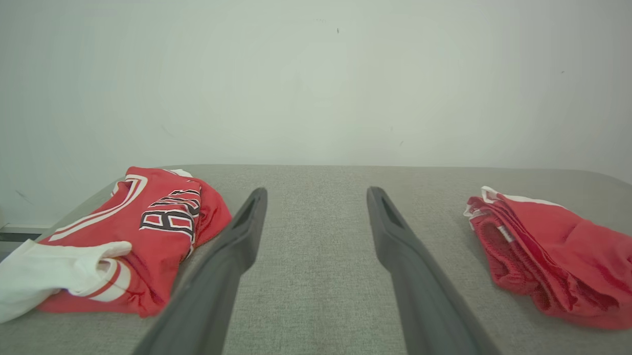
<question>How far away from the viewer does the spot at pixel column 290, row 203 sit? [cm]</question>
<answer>34</answer>
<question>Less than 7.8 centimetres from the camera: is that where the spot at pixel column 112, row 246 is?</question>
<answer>No</answer>
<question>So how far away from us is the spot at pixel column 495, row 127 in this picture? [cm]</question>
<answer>65</answer>
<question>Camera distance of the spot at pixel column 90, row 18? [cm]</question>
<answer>51</answer>
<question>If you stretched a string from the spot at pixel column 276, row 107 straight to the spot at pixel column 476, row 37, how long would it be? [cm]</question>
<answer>49</answer>
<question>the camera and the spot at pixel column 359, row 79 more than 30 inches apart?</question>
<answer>No</answer>
